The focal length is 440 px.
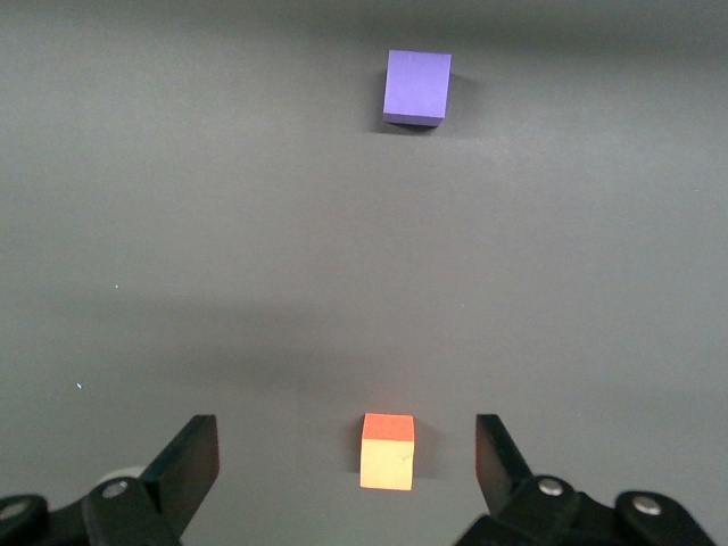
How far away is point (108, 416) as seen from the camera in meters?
0.58

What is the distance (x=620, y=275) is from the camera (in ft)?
1.65

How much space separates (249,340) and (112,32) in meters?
0.39

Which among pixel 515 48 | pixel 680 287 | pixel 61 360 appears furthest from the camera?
pixel 61 360

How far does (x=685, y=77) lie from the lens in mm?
461

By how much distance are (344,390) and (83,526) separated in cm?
46.1

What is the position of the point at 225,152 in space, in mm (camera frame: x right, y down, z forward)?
(-163, -141, 508)

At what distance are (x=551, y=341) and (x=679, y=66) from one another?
325mm

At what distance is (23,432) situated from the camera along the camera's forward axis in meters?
0.59

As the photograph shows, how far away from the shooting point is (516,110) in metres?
0.48

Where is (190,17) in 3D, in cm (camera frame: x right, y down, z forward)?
(-19.6, -28.5, 48.3)

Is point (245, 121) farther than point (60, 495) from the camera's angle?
No

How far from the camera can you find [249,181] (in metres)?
0.51

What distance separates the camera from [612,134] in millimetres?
475

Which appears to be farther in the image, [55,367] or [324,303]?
[55,367]

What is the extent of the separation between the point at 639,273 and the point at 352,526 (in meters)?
0.48

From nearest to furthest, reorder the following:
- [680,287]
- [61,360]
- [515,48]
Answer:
1. [515,48]
2. [680,287]
3. [61,360]

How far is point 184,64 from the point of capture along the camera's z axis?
1.617 ft

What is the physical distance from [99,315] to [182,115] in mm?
273

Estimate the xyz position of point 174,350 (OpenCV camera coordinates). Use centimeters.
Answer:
(-24.4, 9.7, 55.7)

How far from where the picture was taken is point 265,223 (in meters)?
0.52

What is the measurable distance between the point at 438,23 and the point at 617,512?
490 millimetres
